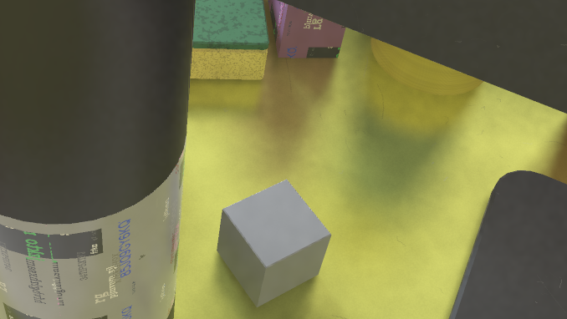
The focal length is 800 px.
From the camera's point of view, which is nearer: the sponge @ (x=229, y=14) or the surface at (x=478, y=70)?
surface at (x=478, y=70)

So which is further, the surface at (x=357, y=202) or the block @ (x=272, y=241)?
surface at (x=357, y=202)

Guess how far the surface at (x=424, y=23) is from the lens. Answer in centimetres.
35.3

